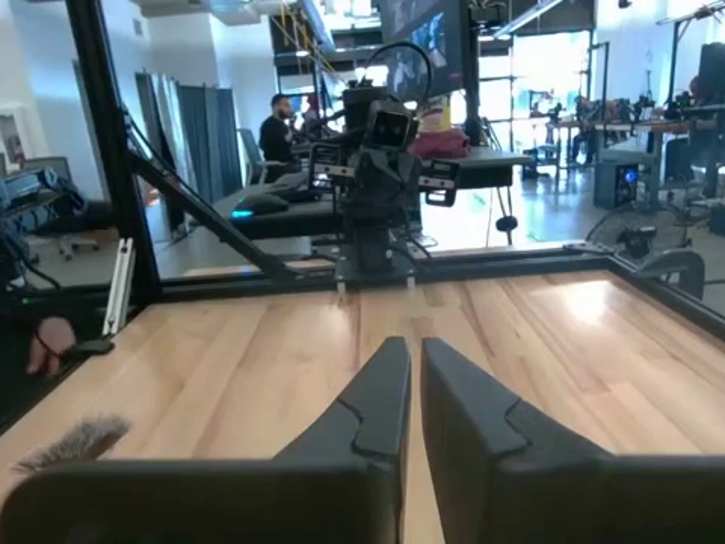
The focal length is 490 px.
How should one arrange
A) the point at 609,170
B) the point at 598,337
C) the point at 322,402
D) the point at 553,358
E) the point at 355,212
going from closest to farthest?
the point at 322,402 < the point at 553,358 < the point at 598,337 < the point at 355,212 < the point at 609,170

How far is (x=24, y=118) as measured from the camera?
14.273 ft

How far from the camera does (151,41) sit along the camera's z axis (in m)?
4.787

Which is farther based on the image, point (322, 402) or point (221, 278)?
point (221, 278)

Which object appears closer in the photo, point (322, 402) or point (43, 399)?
point (322, 402)

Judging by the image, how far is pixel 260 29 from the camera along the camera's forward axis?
4817mm

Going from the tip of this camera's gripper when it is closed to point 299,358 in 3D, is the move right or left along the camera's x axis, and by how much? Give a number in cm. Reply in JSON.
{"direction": "left", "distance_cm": 8.3}

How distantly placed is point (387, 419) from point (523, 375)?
1.467 ft

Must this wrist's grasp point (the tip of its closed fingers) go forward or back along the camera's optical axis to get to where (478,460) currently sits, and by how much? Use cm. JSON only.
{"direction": "back", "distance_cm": 3.9}

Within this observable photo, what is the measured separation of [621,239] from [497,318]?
100.77 inches

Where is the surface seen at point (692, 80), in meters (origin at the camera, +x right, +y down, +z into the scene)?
(2.722, -1.575, 3.980)

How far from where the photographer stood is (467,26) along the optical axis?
972mm

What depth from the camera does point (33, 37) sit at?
4.340 metres

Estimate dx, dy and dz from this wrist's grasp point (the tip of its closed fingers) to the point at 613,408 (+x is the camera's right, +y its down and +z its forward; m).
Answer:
(0.204, 0.098, 0.307)

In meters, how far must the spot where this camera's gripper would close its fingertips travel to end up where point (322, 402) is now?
0.374

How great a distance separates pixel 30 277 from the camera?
81.5 centimetres

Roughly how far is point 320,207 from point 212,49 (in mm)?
4534

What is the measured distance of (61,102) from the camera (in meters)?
4.551

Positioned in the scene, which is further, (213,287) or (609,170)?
(609,170)

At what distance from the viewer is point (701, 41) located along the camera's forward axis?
4089 mm

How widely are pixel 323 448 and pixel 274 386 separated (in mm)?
459

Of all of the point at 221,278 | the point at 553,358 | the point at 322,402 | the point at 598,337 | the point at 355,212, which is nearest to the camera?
the point at 322,402

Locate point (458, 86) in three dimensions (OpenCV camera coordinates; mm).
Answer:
(202, -389, 1031)

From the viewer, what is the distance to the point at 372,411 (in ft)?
0.229

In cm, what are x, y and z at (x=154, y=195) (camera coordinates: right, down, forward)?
(-31.8, -11.7, 75.5)

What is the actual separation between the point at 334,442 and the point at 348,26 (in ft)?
16.276

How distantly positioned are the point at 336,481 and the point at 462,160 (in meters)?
1.128
